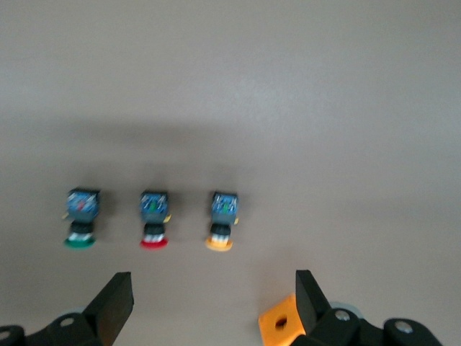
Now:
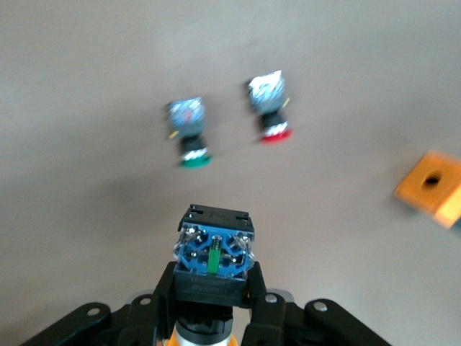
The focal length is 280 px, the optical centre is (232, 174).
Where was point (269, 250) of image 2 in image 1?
[130, 335]
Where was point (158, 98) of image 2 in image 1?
[68, 181]
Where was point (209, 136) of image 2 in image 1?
[100, 224]
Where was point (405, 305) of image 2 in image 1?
out of view
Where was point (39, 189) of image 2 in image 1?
out of view
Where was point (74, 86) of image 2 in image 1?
[2, 152]
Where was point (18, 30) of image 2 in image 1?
out of view
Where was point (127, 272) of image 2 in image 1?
out of view
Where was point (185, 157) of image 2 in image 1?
[69, 237]
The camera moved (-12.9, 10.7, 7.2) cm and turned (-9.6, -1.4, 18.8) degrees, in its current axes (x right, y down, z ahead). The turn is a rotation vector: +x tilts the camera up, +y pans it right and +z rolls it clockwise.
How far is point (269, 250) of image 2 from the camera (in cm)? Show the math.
Same point in image 1: (130, 335)
Lens distortion: small
Without the rotation = (130, 335) rotated by (9.6, 1.4, -18.8) degrees = (190, 298)
Shift in x = 190 - 269 = -79 px
Pixels from centre = 190 - 232 = -42 px
Depth = (focal length * move right - pixels from centre * move ahead) / shift = (280 * (-12.9) - (-42) * 7.2) / (-79) = (-3612 - (-302.4)) / (-79) = -3309.6 / (-79) = 41.9 cm
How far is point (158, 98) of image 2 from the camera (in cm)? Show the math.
Same point in image 1: (68, 181)
Lens distortion: small
Without the rotation = (68, 181) rotated by (9.6, 1.4, -18.8) degrees = (81, 186)
Shift in y = 186 - 98 = 88 px
Pixels from centre = 186 - 174 = 12 px
Depth = (focal length * move down - pixels from centre * move ahead) / shift = (280 * 10.7 - 12 * 7.2) / 88 = (2996 - 86.4) / 88 = 2909.6 / 88 = 33.1 cm
